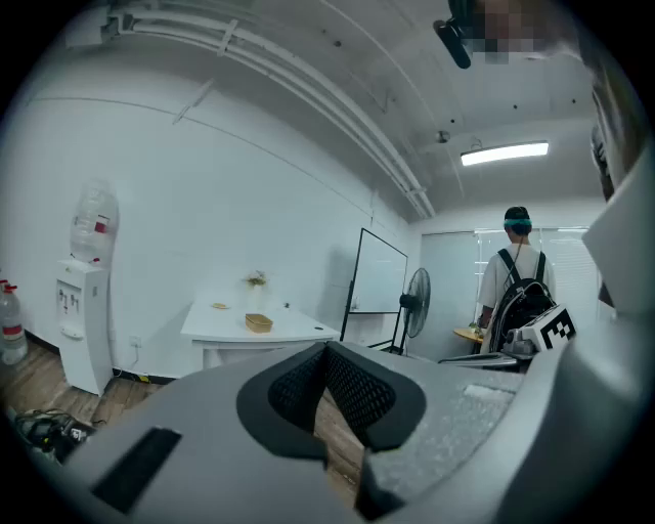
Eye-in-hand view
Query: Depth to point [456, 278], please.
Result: About 7.6 feet.
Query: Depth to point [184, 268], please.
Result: About 2.9 feet.
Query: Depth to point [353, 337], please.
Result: About 6.9 feet.
